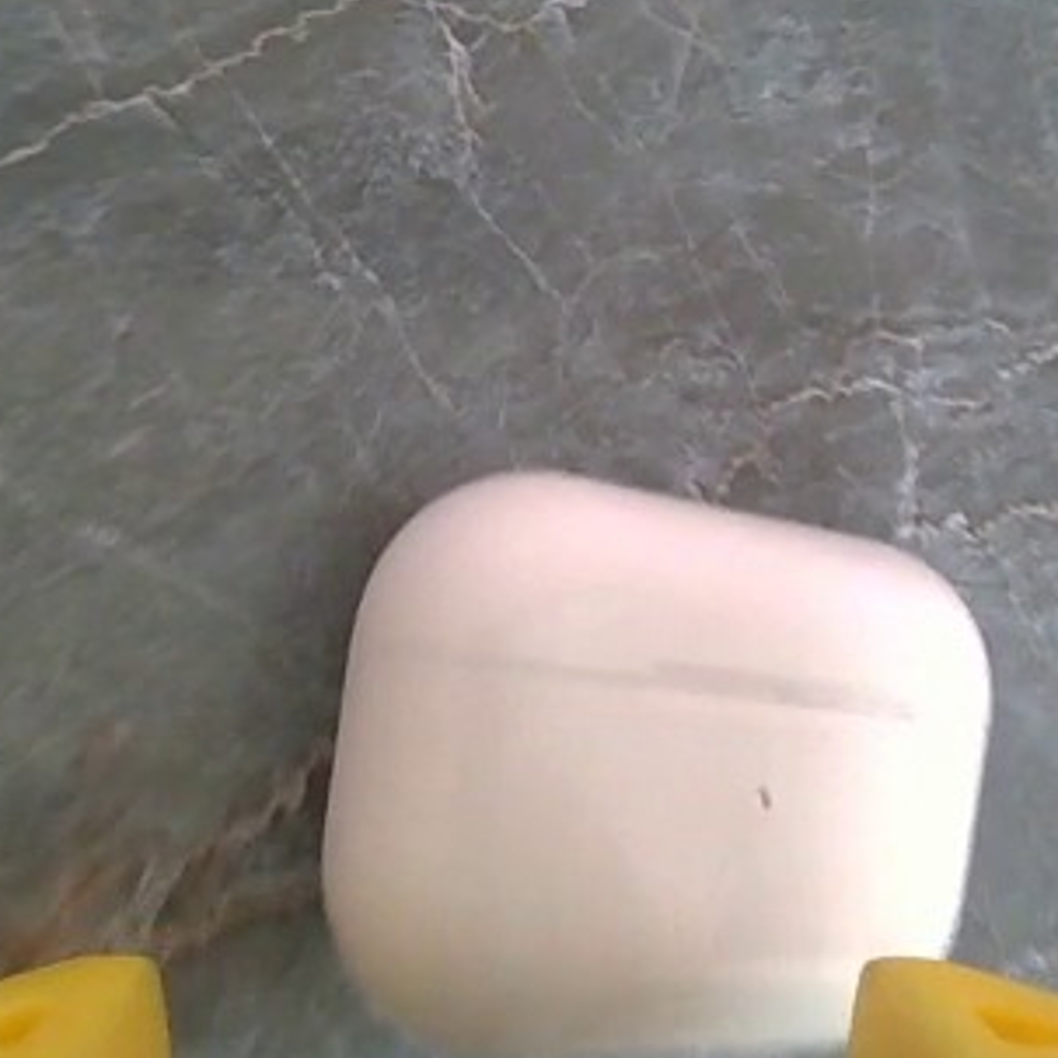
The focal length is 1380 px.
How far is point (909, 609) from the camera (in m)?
0.115
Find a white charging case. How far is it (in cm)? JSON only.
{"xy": [658, 783], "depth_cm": 10.1}
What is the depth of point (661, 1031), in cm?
10.5
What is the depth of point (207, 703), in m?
0.106
